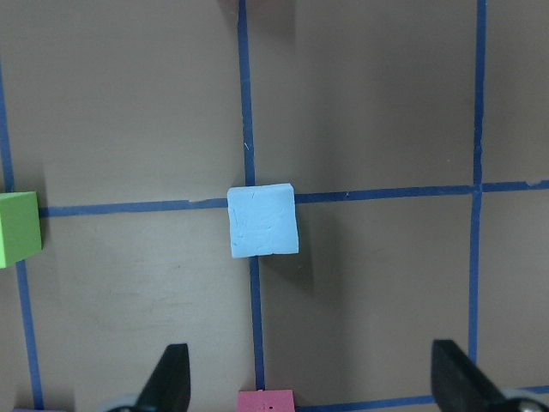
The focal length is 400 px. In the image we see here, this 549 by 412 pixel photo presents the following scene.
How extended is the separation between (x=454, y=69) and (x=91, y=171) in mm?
383

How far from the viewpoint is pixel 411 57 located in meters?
0.40

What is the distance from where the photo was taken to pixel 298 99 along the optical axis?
402 mm

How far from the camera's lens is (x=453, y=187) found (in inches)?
16.61

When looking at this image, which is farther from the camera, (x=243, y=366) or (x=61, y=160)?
(x=243, y=366)

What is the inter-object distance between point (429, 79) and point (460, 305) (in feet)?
0.81

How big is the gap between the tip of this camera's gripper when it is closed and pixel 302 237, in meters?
0.26

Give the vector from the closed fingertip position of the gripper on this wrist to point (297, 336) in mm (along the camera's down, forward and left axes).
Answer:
(84, 275, -10)

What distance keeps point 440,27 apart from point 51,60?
385 millimetres

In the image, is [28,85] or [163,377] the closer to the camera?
[163,377]

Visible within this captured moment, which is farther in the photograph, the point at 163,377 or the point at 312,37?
the point at 312,37

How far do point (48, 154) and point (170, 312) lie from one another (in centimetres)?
20.2

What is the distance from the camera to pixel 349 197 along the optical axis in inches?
16.44

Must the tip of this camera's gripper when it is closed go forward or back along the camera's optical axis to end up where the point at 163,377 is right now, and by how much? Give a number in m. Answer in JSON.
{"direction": "back", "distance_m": 0.039}

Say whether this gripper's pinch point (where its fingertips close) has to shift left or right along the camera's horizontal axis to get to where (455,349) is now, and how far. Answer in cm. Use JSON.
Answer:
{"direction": "right", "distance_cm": 4.8}

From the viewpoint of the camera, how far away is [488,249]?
43.3 centimetres

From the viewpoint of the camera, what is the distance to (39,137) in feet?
1.29

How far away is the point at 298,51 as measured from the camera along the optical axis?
0.40 m

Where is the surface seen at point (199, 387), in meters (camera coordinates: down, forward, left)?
(0.198, 0.437, 0.085)

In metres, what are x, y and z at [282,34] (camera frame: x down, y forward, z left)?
(-0.171, 0.393, -0.006)

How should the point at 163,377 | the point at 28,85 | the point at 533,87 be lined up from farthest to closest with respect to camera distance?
the point at 533,87, the point at 28,85, the point at 163,377

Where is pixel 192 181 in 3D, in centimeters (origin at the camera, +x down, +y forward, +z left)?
(-2.7, 40.7, 8.6)

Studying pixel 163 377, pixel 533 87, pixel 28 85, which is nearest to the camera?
pixel 163 377

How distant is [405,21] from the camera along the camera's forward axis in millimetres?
397

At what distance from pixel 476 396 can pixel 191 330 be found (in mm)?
358

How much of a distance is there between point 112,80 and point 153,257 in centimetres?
18.1

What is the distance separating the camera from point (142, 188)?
1.331 feet
